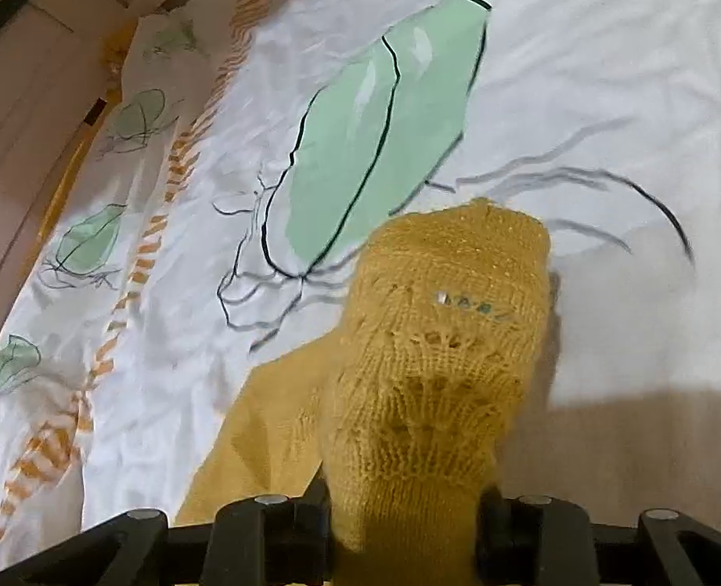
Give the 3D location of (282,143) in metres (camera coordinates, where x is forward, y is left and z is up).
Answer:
(0.523, 0.073, 0.137)

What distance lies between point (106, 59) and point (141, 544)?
4.582 ft

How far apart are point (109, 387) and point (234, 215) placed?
21.6 cm

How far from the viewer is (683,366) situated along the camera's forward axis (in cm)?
14.5

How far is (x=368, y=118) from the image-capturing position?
40.8 centimetres

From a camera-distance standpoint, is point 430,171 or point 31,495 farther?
point 31,495

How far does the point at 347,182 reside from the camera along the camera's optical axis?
389mm

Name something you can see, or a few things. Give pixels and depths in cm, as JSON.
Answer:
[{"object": "bed sheet", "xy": [668, 86], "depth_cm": 20.5}]

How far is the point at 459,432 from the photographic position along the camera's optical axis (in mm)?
108

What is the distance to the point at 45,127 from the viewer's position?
110.6 centimetres

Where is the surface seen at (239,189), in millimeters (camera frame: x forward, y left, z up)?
(551, 117, 101)

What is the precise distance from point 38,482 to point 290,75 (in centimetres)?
50.2

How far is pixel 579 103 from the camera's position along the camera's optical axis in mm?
243

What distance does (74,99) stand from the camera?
116.5cm

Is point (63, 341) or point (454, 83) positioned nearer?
point (454, 83)

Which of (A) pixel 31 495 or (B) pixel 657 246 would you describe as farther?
(A) pixel 31 495

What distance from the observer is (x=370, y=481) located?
0.348ft
